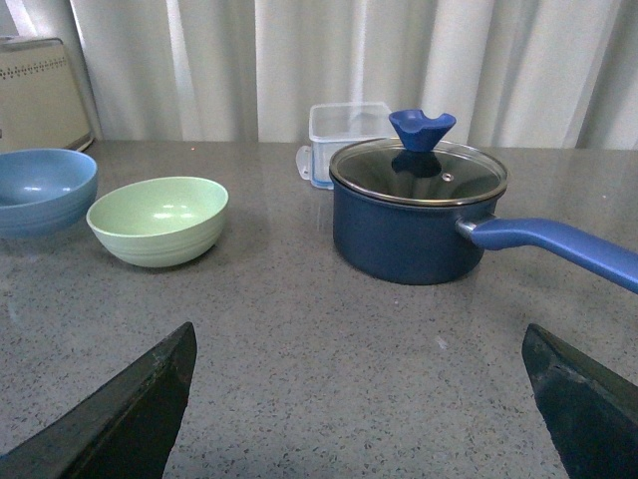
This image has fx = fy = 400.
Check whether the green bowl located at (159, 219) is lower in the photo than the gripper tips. no
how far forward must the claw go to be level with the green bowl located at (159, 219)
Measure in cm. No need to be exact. about 33 cm
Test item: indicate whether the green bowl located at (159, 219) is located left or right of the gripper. left
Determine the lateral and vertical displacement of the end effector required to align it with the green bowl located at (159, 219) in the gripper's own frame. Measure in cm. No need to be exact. left 19 cm; down 13 cm
